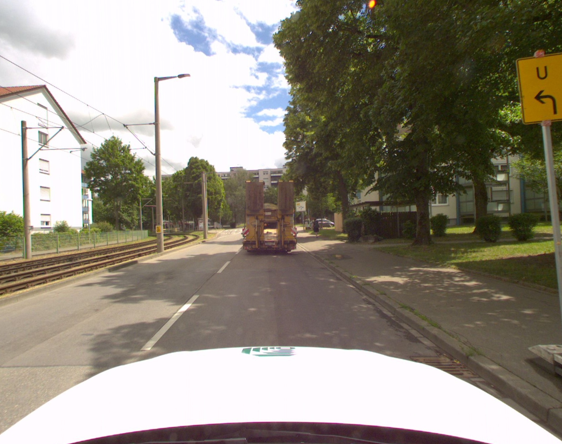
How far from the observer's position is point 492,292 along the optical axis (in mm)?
6232

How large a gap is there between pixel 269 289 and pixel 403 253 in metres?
7.09

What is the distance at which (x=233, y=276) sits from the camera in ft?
31.0

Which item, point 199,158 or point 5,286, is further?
point 199,158

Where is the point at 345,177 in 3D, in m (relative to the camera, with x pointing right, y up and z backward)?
(6.04, 4.22, -31.93)

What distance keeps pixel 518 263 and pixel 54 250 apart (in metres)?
22.9

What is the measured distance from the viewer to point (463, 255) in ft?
35.9

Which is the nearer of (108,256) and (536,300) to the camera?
(536,300)

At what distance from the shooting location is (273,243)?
15.4 m

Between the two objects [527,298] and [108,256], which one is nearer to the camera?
[527,298]

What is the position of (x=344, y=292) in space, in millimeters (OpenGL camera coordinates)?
(1360, -1518, -7248)

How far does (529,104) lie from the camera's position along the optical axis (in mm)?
3232

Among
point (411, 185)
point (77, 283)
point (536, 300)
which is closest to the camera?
point (536, 300)

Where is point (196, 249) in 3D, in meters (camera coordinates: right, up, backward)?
(-5.11, -1.61, -19.47)

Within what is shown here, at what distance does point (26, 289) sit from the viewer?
25.6 ft

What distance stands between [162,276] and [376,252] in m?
8.74

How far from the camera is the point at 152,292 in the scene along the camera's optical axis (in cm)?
721

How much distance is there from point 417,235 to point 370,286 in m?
8.14

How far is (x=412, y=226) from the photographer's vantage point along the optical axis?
62.3 ft

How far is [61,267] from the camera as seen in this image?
12851mm

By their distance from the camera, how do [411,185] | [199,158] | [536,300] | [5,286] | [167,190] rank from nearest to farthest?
[536,300]
[5,286]
[411,185]
[199,158]
[167,190]

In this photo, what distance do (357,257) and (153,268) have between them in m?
7.56

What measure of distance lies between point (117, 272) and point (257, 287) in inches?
214
